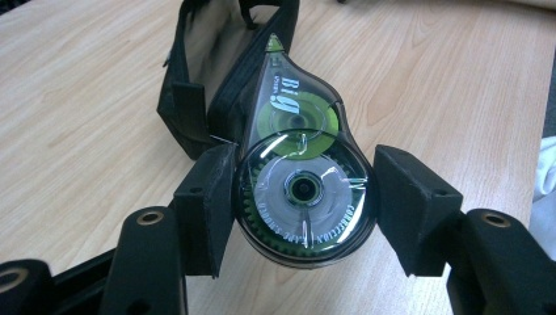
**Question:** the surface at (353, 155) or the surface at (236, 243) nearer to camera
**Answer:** Should be the surface at (353, 155).

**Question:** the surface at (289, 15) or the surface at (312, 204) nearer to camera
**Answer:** Should be the surface at (312, 204).

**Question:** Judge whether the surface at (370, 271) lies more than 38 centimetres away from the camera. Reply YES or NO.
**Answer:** NO

